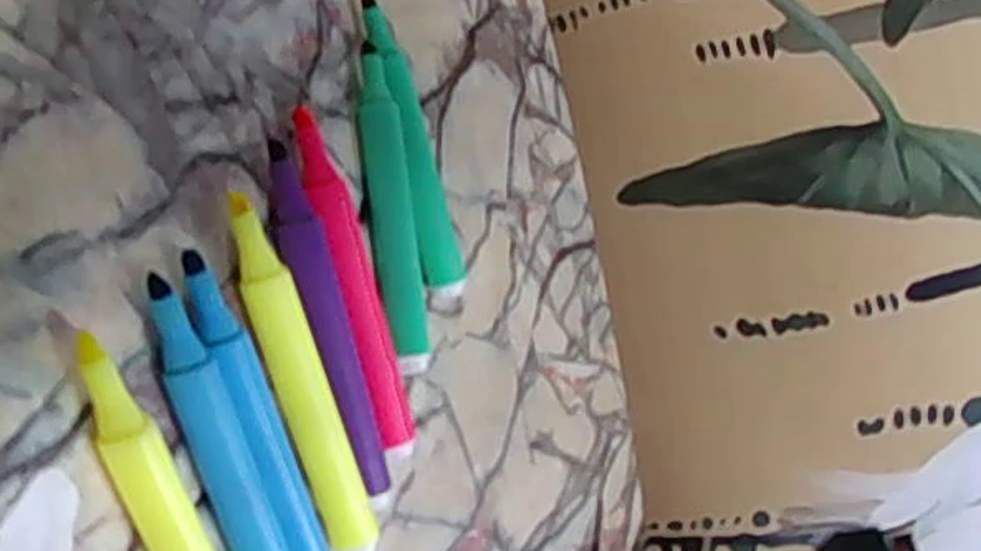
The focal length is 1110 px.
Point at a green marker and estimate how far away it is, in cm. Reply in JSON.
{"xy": [392, 230], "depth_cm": 39.6}
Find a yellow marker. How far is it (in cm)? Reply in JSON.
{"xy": [134, 454], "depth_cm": 25.4}
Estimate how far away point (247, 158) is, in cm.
33.4
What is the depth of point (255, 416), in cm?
29.6
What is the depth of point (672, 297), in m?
0.735
